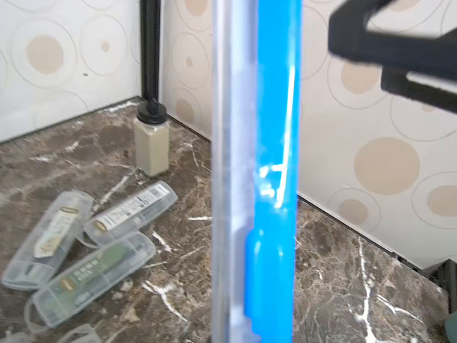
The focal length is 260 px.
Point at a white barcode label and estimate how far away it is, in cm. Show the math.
Pixel: (132, 206)
Edges: (97, 227), (165, 188)
Size in pixels = √((165 - 97)² + (227 - 188)²) = 78 px
Physical size ≈ 10.6 cm
Depth = focal length × physical size / size in pixels = 260 × 10.6 / 78 = 35.3 cm
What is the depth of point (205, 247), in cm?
37.6
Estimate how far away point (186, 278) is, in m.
0.34
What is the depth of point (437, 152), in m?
0.42
